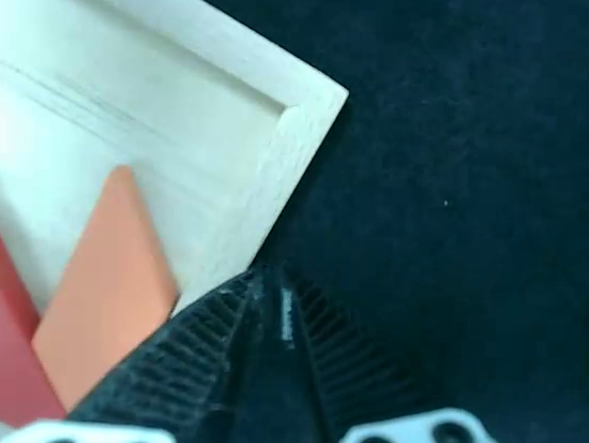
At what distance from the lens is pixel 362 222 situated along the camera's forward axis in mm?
118

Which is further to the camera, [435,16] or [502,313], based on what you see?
[502,313]

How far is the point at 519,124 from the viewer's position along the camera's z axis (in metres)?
0.11

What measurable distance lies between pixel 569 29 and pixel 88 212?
0.386ft

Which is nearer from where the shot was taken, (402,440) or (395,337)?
(402,440)

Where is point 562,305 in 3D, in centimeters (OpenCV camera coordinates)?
(6.8, 2.1, 12.4)

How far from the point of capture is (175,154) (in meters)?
0.11

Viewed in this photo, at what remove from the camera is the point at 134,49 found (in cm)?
10.8

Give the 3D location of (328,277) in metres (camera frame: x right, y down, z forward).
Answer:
(0.008, 0.014, 0.122)

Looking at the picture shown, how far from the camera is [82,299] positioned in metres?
0.12

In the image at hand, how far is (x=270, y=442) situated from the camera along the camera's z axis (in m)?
0.14

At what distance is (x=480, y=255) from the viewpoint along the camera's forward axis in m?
0.12

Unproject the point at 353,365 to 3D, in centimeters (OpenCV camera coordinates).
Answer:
(1.1, 2.8, 9.4)

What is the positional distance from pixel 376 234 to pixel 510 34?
53 millimetres

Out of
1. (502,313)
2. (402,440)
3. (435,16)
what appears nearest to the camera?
(402,440)

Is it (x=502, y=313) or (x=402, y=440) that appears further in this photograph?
(x=502, y=313)

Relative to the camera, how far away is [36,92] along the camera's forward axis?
11.1 centimetres

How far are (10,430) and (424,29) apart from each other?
0.14 metres

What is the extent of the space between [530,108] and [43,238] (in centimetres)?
11.9

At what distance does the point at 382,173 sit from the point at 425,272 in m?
0.03

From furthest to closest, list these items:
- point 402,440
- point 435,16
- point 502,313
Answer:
point 502,313 > point 435,16 > point 402,440

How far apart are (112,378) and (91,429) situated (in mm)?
13

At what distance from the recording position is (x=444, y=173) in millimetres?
114
